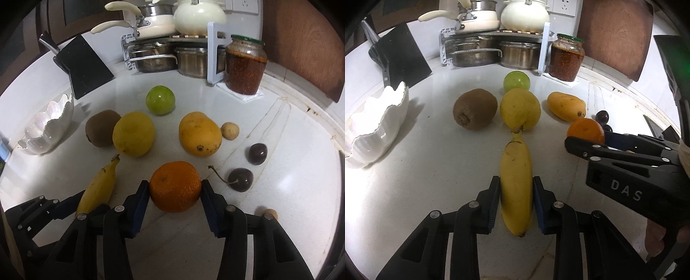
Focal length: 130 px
Taking depth into account, the spot at pixel [255, 209] and the spot at pixel [116, 81] are 527 mm apart.
The distance from the camera to the orange at pixel [175, 186] is 99 mm.
Depth-wise, the spot at pixel [163, 46] exceeds the spot at pixel [255, 209] by 219 mm.
The Euclidean distance from the spot at pixel [167, 123] to the orange at pixel [175, 186] measures 141 mm.
Of the spot at pixel [209, 195] and the spot at pixel [155, 45], nearest the camera position is the spot at pixel [209, 195].
